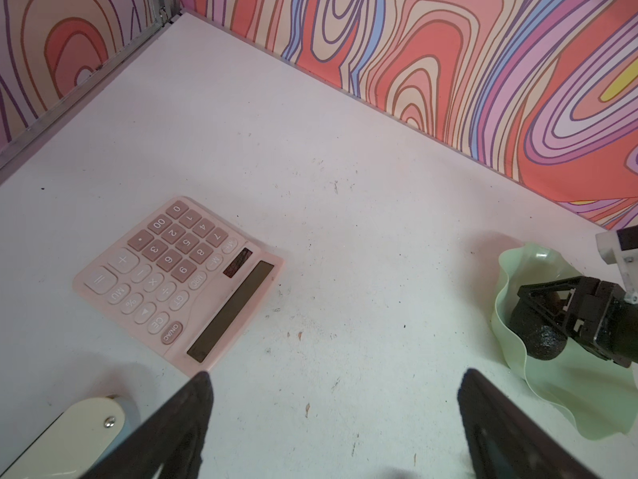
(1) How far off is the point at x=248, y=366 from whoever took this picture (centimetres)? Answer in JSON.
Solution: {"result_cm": 26.1}
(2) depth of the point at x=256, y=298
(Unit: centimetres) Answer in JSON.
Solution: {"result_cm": 24.5}
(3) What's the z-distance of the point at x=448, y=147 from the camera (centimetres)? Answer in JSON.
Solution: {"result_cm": 57.4}
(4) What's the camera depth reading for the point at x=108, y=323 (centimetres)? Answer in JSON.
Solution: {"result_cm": 24.3}
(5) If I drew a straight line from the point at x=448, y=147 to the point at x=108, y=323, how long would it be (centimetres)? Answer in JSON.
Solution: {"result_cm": 62.9}
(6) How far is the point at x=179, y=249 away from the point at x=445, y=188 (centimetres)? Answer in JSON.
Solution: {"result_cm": 42.9}
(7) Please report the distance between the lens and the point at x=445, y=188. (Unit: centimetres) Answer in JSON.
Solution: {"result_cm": 47.3}
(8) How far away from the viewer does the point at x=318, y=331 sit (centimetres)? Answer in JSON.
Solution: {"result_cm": 29.4}
